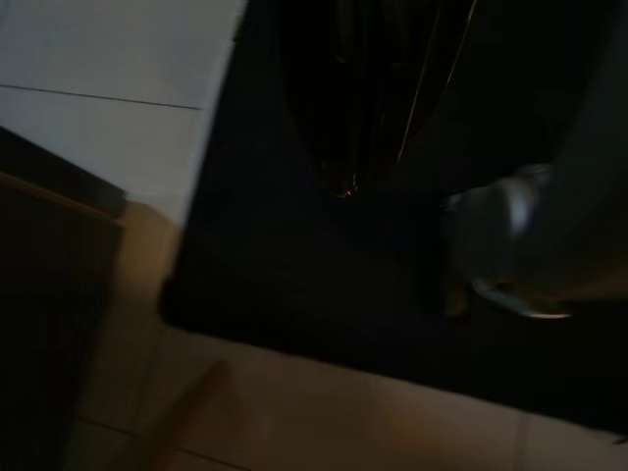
<question>For the spot at column 340, row 184 and the spot at column 202, row 114, whose distance to the camera is larger?
A) the spot at column 340, row 184 B) the spot at column 202, row 114</question>
<answer>B</answer>
<question>Of the spot at column 237, row 44 and the spot at column 552, row 261, which sits deeper in the scene?
A) the spot at column 237, row 44 B) the spot at column 552, row 261</question>
<answer>A</answer>
<question>Determine whether the spot at column 185, row 224 is located at a distance greater than 50 inches from the camera.
A) Yes B) No</question>
<answer>B</answer>
